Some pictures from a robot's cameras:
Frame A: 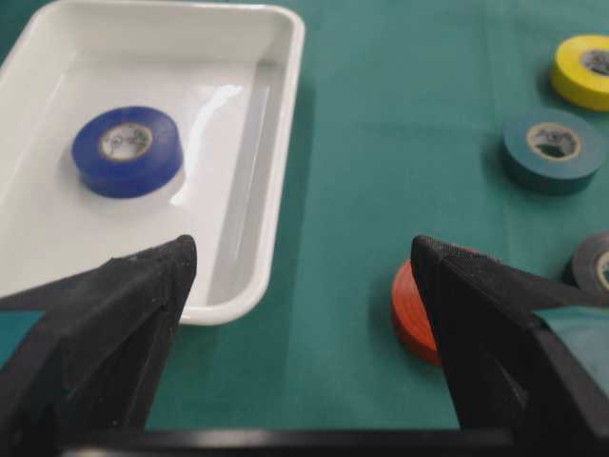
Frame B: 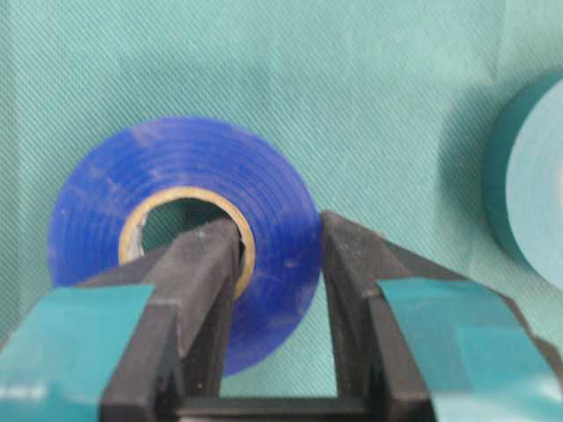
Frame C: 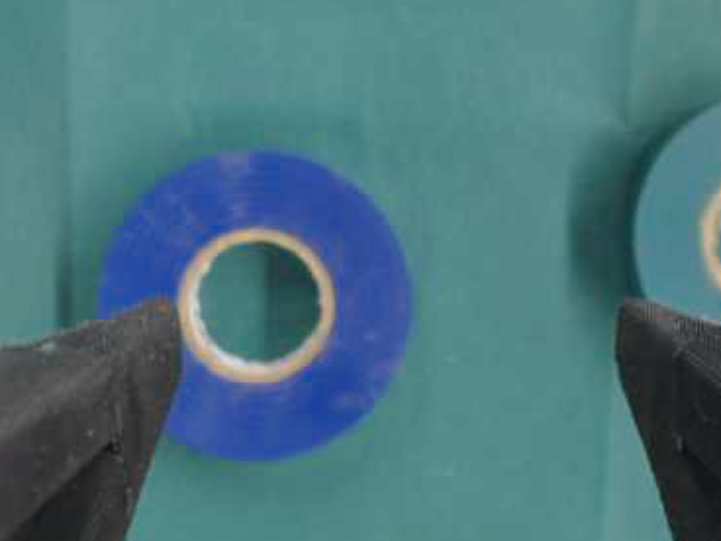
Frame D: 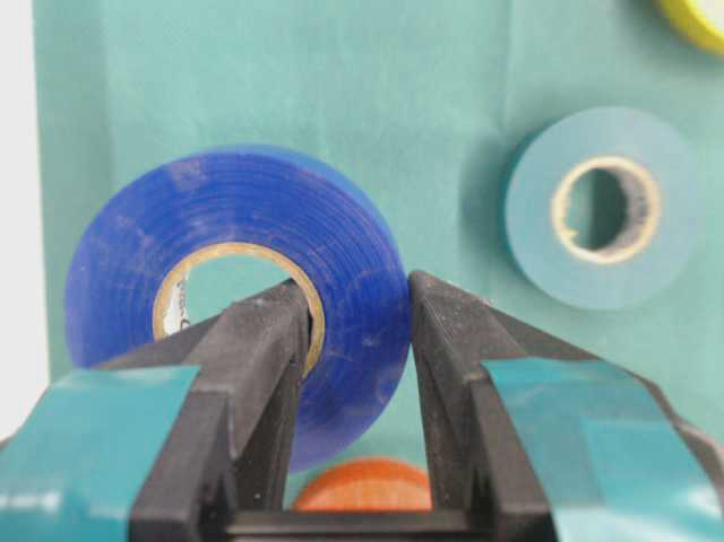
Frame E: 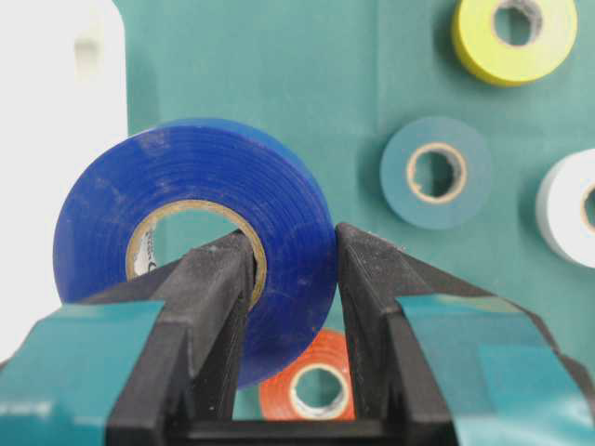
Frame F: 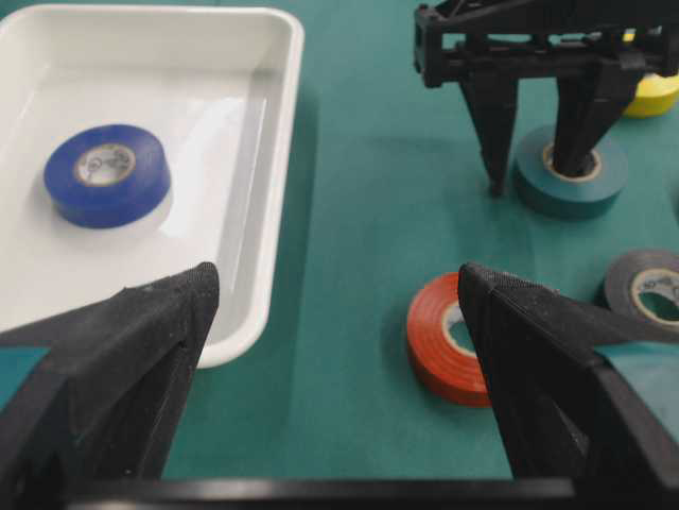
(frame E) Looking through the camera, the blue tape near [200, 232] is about 15 in away.
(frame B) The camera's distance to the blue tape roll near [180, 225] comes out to 7 in.
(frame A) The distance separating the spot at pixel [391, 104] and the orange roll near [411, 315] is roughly 8 in.
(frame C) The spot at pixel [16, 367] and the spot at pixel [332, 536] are 8 in apart.
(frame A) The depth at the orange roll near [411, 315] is 14 in.
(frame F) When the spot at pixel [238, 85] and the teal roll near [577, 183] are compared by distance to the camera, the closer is the teal roll near [577, 183].
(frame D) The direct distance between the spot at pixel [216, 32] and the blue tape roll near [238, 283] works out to 4 in.
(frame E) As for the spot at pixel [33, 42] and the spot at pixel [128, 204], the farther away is the spot at pixel [33, 42].
